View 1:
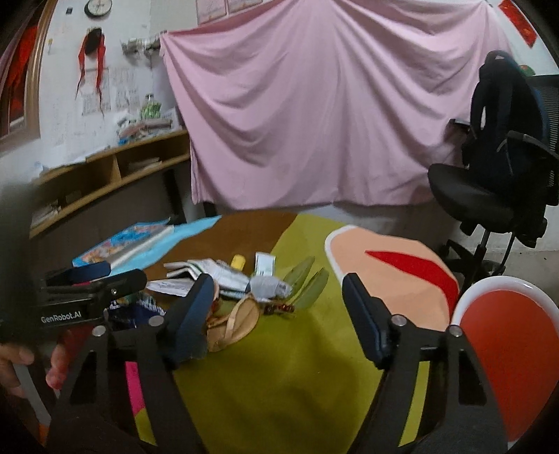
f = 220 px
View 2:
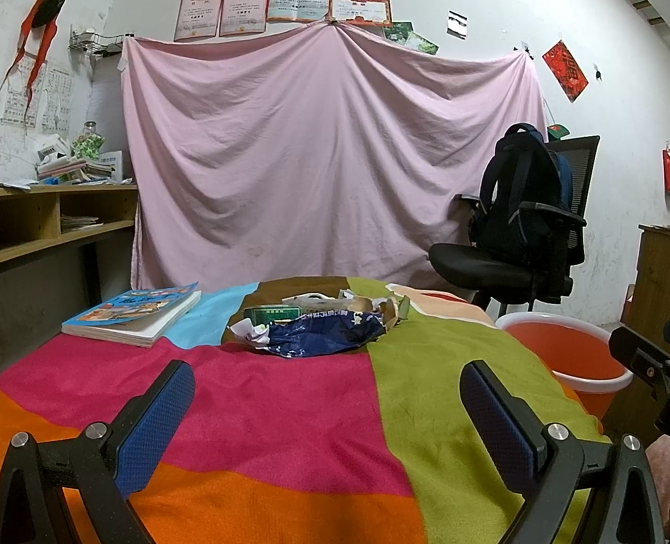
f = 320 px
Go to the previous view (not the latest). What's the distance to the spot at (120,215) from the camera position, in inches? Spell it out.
Thirty-nine inches.
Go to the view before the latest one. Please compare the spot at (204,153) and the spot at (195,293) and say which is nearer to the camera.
The spot at (195,293).
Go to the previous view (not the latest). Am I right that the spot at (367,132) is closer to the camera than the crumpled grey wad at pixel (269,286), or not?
No.
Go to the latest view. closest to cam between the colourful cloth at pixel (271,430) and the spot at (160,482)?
The spot at (160,482).
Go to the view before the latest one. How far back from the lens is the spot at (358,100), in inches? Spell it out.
Thirty inches.
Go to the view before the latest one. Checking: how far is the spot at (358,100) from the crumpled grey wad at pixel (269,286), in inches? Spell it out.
Thirty-five inches.
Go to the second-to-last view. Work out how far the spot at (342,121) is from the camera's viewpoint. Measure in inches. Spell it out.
Thirty-two inches.
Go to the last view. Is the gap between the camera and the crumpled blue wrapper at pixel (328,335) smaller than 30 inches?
Yes.
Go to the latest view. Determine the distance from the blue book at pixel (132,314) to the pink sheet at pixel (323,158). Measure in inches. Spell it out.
Thirty-eight inches.
